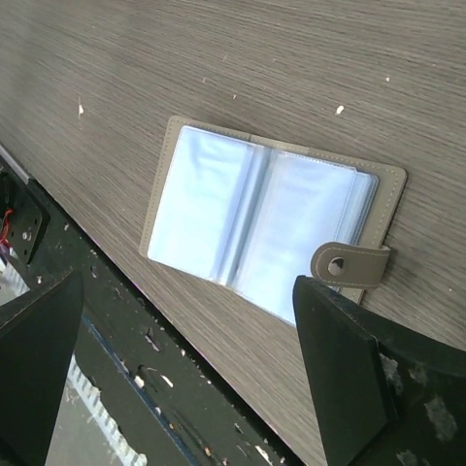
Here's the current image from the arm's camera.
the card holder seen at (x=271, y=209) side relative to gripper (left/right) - Right.
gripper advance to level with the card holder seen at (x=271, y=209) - 9.4 cm.
